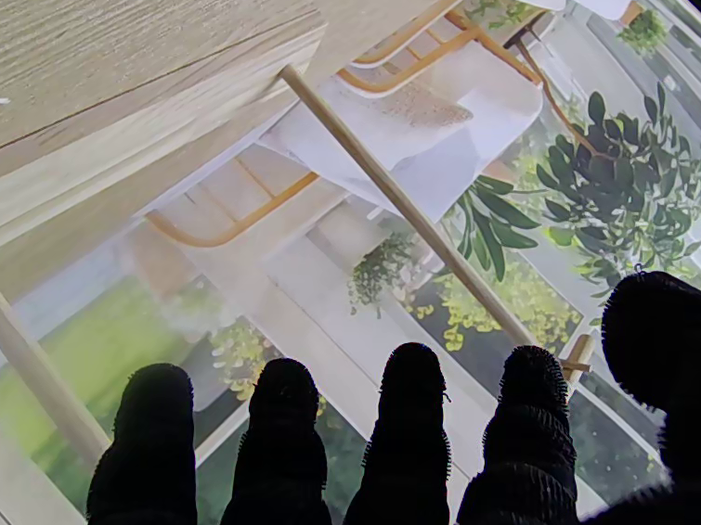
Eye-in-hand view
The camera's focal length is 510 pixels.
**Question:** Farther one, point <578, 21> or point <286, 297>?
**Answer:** point <578, 21>

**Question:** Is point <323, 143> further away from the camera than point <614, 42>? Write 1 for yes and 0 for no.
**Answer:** 0

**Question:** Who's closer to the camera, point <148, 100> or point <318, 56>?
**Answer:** point <148, 100>

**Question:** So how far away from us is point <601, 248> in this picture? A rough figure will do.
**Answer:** 668 millimeters

